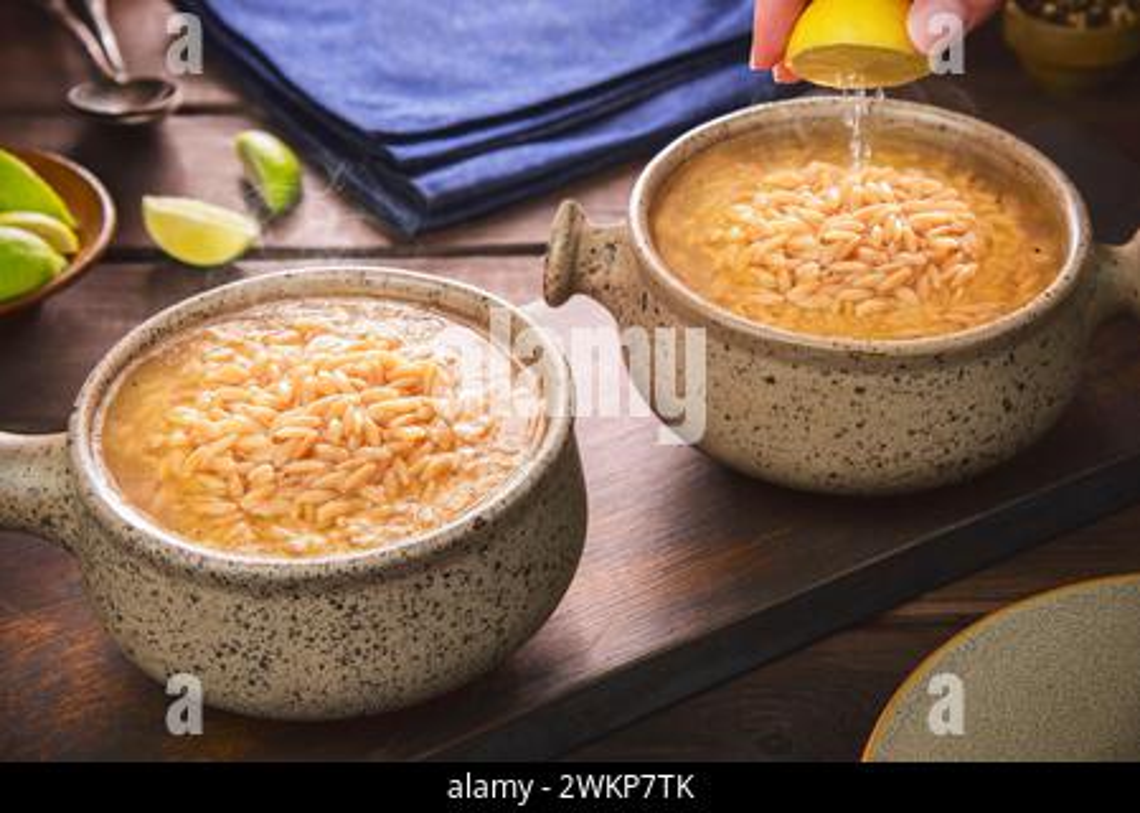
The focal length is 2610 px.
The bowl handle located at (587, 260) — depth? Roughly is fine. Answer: ~76 centimetres
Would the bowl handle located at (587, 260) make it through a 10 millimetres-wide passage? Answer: no
